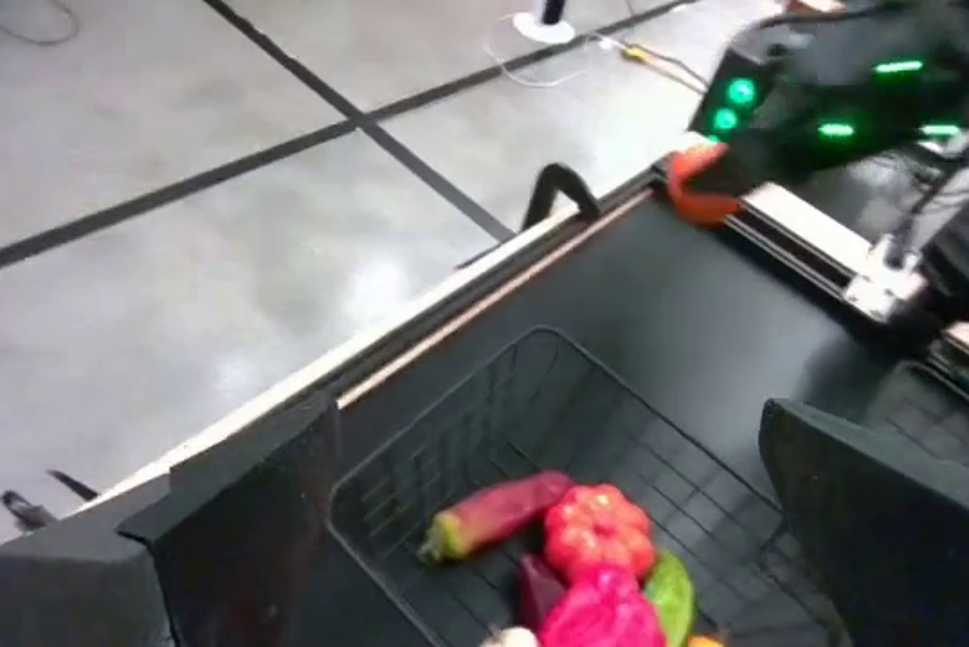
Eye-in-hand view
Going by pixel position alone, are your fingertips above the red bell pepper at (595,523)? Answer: yes
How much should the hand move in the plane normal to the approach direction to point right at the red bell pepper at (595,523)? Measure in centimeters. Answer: right: 5.5cm, then down: 22.3cm
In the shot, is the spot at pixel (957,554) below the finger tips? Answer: yes
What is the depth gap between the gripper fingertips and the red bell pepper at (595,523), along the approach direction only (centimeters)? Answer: 25.4cm
